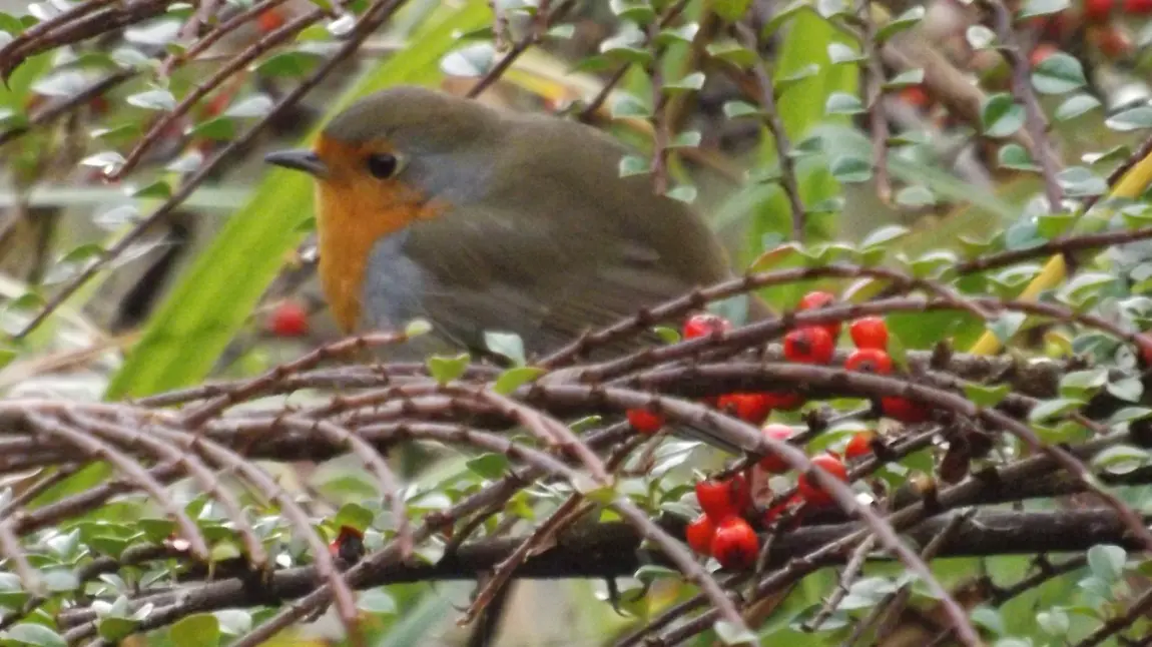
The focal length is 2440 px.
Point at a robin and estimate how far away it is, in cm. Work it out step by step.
Position in the image: (490, 224)
Edge pixels: (268, 159), (762, 304)
Size in the image = sqrt((762 - 268)**2 + (304 - 159)**2) = 515 px
Actual size ~ 12.7 cm
Depth = focal length * actual size / size in the image = 2440 * 12.7 / 515 = 60.2 cm
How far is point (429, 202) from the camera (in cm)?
61.9
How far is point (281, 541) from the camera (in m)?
0.391
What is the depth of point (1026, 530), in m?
0.382
